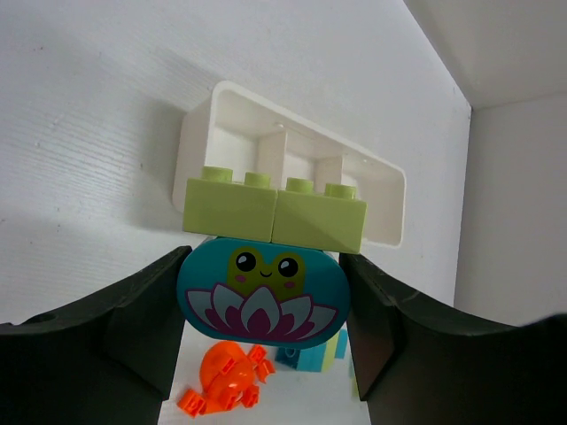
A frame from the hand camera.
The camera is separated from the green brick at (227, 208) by 12.0 cm.
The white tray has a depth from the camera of 30.8 cm.
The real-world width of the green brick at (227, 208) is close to 1.9 cm.
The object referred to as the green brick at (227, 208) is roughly 3.1 cm long.
